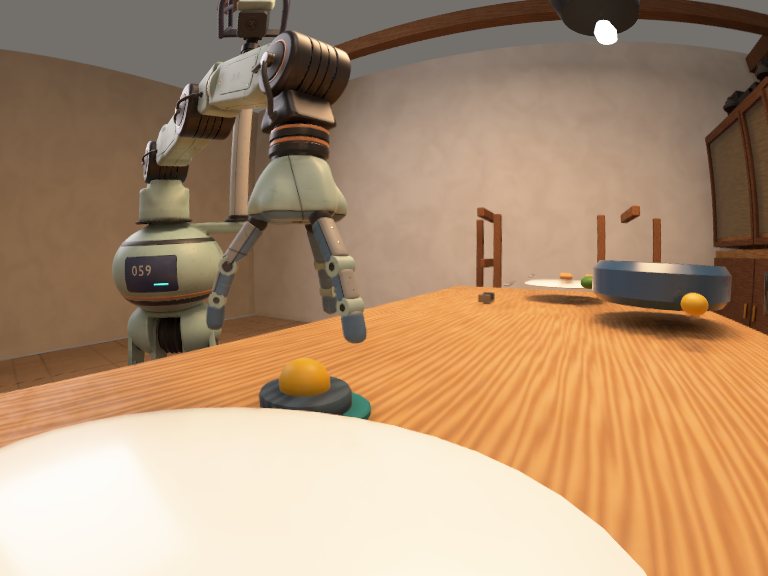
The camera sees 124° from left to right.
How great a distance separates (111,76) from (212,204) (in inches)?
91.13

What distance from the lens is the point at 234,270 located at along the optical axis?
12.20 inches

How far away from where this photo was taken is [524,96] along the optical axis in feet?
10.302

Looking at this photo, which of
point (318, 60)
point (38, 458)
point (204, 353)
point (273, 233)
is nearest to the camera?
point (38, 458)

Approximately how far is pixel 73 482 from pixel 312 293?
15.243 ft

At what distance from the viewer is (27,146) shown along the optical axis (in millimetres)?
2132

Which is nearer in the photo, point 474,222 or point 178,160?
point 178,160

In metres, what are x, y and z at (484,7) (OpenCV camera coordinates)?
(0.910, -2.540, 2.433)

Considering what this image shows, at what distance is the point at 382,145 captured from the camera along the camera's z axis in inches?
156.98

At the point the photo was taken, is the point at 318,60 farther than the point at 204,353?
No

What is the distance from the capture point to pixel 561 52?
2.864 meters

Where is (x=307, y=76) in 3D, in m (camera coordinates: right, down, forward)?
(-0.072, -0.199, 0.289)

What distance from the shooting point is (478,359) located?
0.526 metres

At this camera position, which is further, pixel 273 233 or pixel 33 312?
pixel 273 233

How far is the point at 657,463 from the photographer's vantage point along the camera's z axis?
0.200 m

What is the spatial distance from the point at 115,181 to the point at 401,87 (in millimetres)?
3579

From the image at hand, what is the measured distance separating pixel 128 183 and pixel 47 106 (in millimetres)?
1445

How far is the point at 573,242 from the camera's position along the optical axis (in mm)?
3083

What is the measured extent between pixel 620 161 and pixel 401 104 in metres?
2.515

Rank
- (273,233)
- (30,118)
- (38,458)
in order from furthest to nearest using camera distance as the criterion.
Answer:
(273,233), (30,118), (38,458)

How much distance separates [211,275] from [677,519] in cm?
96.8

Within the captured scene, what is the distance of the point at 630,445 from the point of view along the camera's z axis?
236mm

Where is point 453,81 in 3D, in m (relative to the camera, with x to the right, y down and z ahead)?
(0.781, -2.320, 3.487)
